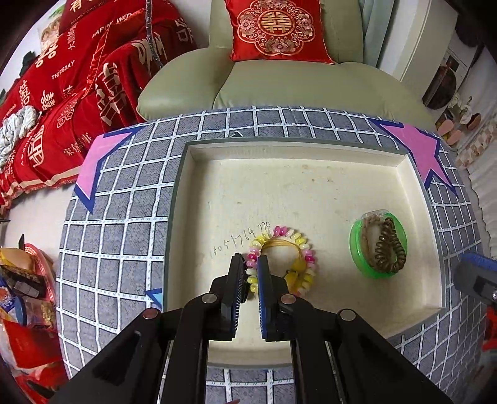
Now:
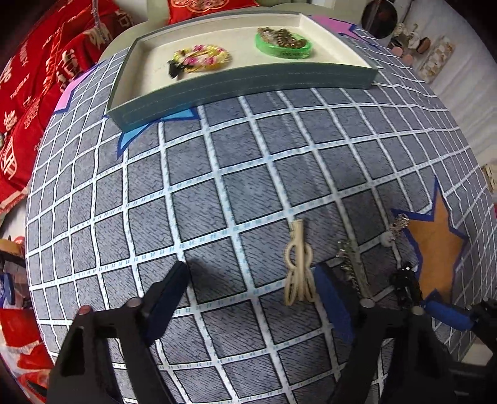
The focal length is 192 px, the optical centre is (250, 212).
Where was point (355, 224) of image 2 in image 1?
out of view
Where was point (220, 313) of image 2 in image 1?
out of view
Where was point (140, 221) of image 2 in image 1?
out of view
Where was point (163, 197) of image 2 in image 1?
out of view
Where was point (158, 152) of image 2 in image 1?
[224, 388]
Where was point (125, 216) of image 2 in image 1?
out of view
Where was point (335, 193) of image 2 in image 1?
out of view
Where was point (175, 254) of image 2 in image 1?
out of view
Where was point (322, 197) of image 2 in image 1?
out of view
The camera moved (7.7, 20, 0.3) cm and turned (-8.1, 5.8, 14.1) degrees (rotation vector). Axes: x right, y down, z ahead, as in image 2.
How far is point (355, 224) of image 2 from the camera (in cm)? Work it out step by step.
Same point in image 1: out of view, so can't triangulate
Depth ≈ 12.6 cm
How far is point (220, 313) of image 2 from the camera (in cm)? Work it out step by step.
Same point in image 1: out of view, so can't triangulate
Depth ≈ 11.0 cm
